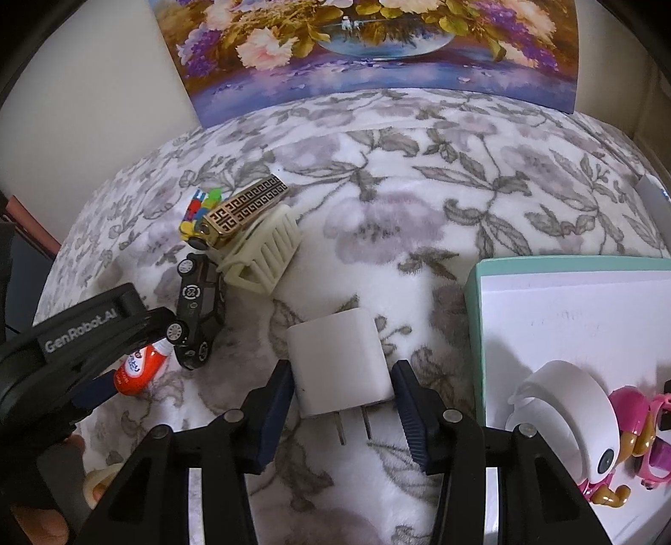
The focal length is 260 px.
Depth check: which is nearer the camera, the surface at (x=126, y=368) or the surface at (x=162, y=273)? surface at (x=126, y=368)
depth from camera for the surface at (x=556, y=396)
Answer in cm. Number only. 5.7
distance from camera to the surface at (x=545, y=299) (cm)? Number only. 11.2
